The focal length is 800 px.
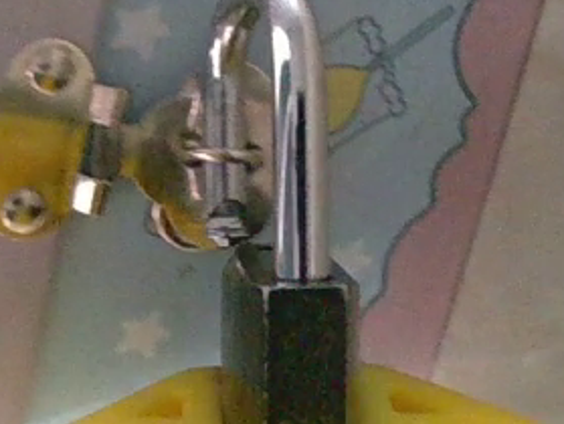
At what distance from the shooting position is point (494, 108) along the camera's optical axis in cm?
11.1

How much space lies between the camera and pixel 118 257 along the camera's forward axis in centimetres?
9.5

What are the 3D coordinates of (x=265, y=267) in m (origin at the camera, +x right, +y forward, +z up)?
(-0.002, 0.078, -0.005)

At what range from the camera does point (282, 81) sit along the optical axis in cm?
7.6

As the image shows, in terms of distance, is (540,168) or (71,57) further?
(540,168)

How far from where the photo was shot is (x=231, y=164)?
0.286 feet

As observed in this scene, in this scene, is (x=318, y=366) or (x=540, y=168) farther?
(x=540, y=168)

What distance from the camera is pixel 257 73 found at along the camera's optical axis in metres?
0.09

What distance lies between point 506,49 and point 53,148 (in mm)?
62

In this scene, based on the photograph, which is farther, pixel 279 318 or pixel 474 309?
pixel 474 309

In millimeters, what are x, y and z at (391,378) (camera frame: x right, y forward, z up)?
(12, 88, -18)

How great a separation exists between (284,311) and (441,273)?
53 millimetres

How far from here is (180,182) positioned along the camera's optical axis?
0.290 feet

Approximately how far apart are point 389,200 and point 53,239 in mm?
45

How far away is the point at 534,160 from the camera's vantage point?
0.11 meters

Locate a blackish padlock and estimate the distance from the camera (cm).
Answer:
[298,408], 7.2 cm

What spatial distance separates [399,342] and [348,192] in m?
0.03

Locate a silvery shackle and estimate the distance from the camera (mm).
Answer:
(298, 75), 75 mm

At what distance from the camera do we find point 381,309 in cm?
11.6

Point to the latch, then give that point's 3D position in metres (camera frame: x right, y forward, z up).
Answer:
(53, 156), at (-0.025, 0.088, 0.006)
